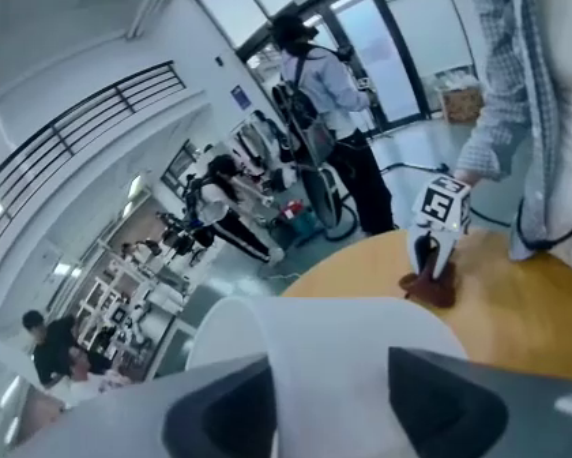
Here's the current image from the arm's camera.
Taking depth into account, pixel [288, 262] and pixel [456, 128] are 266cm apart.
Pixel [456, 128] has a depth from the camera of 192cm.
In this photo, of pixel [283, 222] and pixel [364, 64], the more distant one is pixel [364, 64].
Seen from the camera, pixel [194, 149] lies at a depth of 486cm.
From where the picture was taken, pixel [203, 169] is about 424cm away.
